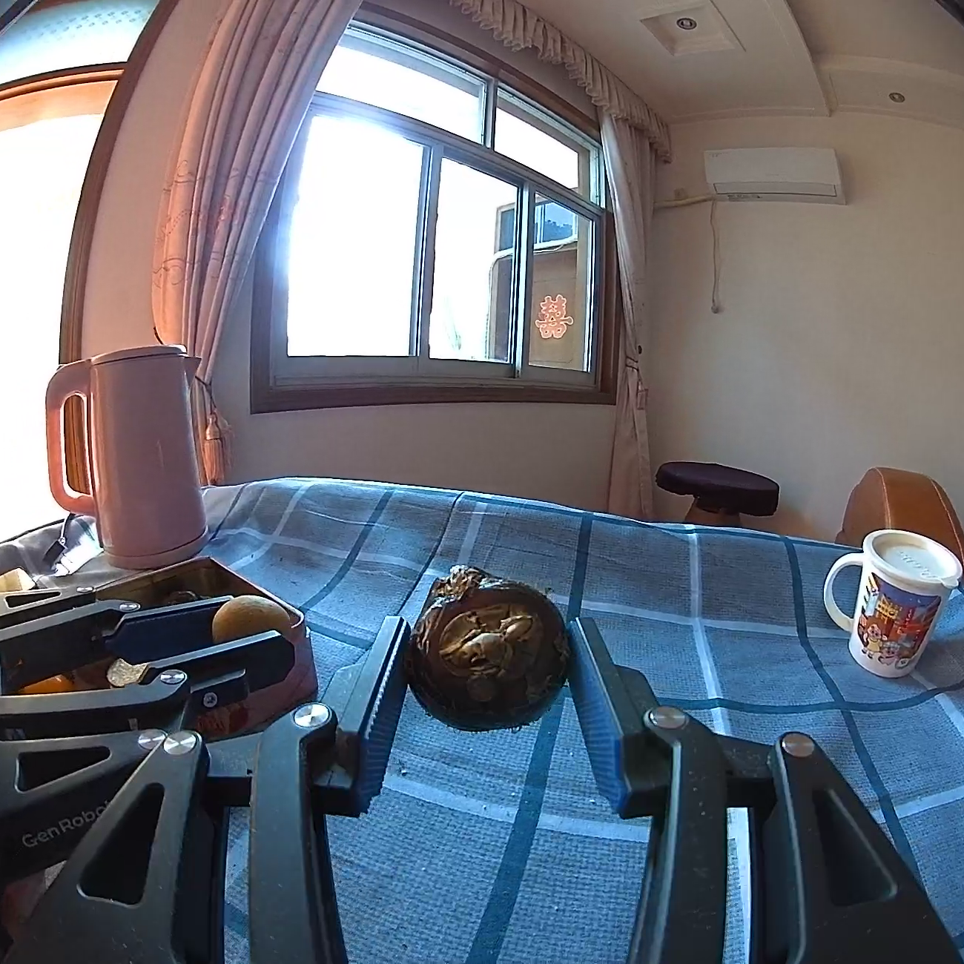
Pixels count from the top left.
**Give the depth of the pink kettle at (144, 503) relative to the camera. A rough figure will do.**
Approx. 38 centimetres

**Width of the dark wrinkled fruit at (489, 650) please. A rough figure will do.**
Approx. 4 centimetres

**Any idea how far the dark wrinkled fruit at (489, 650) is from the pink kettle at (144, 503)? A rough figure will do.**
Approx. 45 centimetres

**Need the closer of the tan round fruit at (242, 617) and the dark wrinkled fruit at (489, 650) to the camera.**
The dark wrinkled fruit

